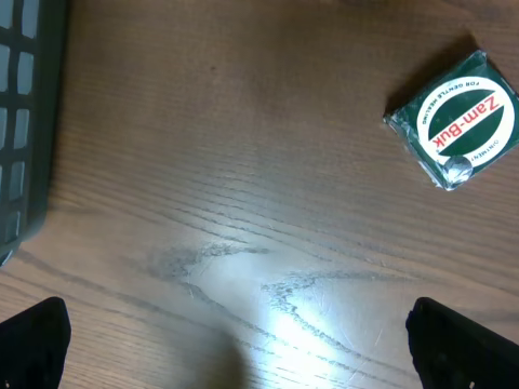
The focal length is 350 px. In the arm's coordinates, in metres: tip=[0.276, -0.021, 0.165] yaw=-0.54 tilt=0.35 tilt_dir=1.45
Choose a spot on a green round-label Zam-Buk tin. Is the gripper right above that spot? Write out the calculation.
Green round-label Zam-Buk tin: at (466, 120)
Spot straight below the gripper: (267, 207)
Offset right in the image ≈ 0.122 m
Offset up in the image ≈ 0.064 m
Image right, in the arm's axes = (cos(yaw), sin(yaw)) = (cos(-0.54), sin(-0.54)) = (0.858, -0.514)
Image up, in the arm's axes = (-sin(yaw), cos(yaw)) = (0.514, 0.858)
Move = offset right × image right + offset up × image up = 0.122 × (0.858, -0.514) + 0.064 × (0.514, 0.858) = (0.138, -0.008) m
New position = tip + move = (0.276, -0.021) + (0.138, -0.008) = (0.414, -0.029) m
Distance to move = √(0.138² + (-0.008)²) = 0.138 m
Lined up (within 0.02 m)? 0.138 ≥ 0.02, so no
